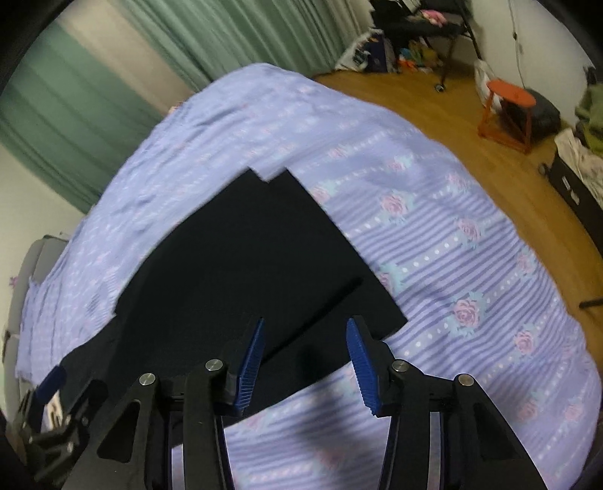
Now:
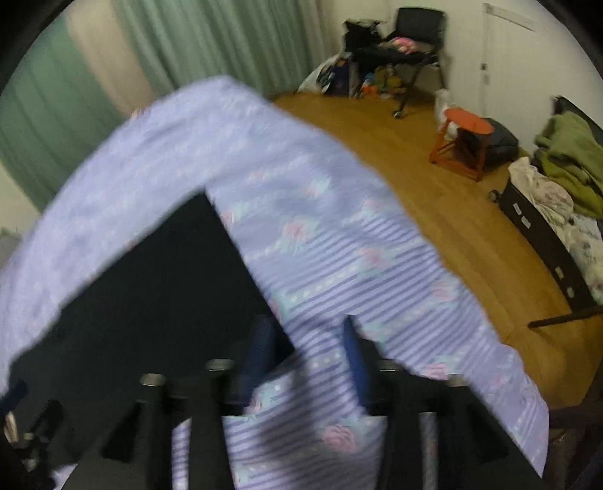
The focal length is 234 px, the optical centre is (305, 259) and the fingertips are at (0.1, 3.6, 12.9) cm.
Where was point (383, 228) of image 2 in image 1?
[471, 202]
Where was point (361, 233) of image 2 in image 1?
[454, 206]
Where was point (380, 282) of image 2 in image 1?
[478, 253]
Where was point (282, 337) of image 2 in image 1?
[394, 309]
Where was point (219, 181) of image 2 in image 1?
[298, 161]
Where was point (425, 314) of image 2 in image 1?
[514, 284]
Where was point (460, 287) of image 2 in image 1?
[536, 260]
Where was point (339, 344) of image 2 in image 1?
[449, 313]
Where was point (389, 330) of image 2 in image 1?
[488, 299]
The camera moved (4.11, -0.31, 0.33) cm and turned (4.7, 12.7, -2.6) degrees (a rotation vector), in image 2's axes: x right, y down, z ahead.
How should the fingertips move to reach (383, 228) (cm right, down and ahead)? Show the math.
Same point in image 1: (471, 202)
Lens distortion: too large to triangulate
Depth by eye: about 19.2 cm
Right of the camera: about 6.7 cm
Down from the camera: about -2.6 cm
From the fingertips = (right, down, depth) - fingertips = (6.7, -2.6, 19.2) - (0.1, 3.6, 12.9) = (6.6, -6.2, 6.3) cm
Would the fingertips close on that exact spot? no
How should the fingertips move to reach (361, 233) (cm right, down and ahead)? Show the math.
Same point in image 1: (454, 206)
Lens distortion: too large to triangulate
Depth by eye: about 18.8 cm
Right of the camera = (x - centre x) * depth / focal length = (361 - 305) * 18.8 / 234 = 4.5 cm
Down from the camera = (y - centre y) * depth / focal length = (233 - 259) * 18.8 / 234 = -2.1 cm
From the fingertips = (right, down, depth) - fingertips = (4.5, -2.1, 18.8) - (0.1, 3.6, 12.9) = (4.4, -5.7, 5.9) cm
Would the fingertips close on that exact spot? no
